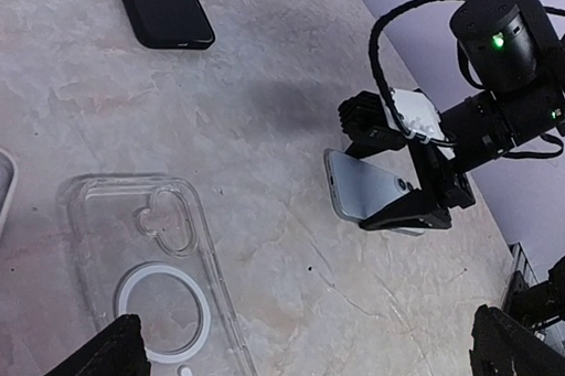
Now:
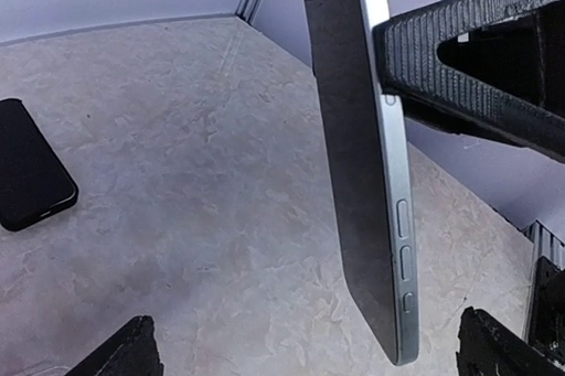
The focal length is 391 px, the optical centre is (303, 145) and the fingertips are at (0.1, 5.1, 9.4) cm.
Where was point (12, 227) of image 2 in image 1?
[148, 43]
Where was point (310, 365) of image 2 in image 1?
[364, 263]
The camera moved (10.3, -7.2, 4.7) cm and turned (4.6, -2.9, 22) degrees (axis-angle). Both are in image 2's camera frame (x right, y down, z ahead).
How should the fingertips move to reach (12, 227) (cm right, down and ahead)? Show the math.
Match in image 1: (148, 43)
Lens distortion: too large to triangulate
Depth by eye ≈ 23.6 cm
Right of the camera ≈ -22.3 cm
Down from the camera ≈ 6.3 cm
From the fingertips = (right, down, depth) − fingertips = (-22.3, 6.3, 23.6) − (0.1, 5.1, 9.4) = (-22.4, 1.2, 14.2) cm
Would closing now pinch that exact spot? no
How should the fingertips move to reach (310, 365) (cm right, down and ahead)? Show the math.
Match in image 1: (364, 263)
Lens distortion: noticeable, but triangulation still works here
Without the rotation = (364, 263) rotated by (-4.6, 2.9, -22) degrees = (433, 262)
Parallax in x = 433 − 310 = 123 px
Pixels from centre = 433 − 303 = 130 px
Depth = (focal length × move right − pixels from centre × move ahead) / parallax = (391 × 10.3 − 130 × 4.7) / 123 = (4027.3 − 611) / 123 = 3416.3 / 123 = 27.8 cm
Right of the camera ≈ 0.6 cm
Down from the camera ≈ 17.6 cm
From the fingertips = (right, down, depth) − fingertips = (0.6, 17.6, 27.8) − (0.1, 5.1, 9.4) = (0.5, 12.5, 18.4) cm
Would closing now pinch that exact spot? no
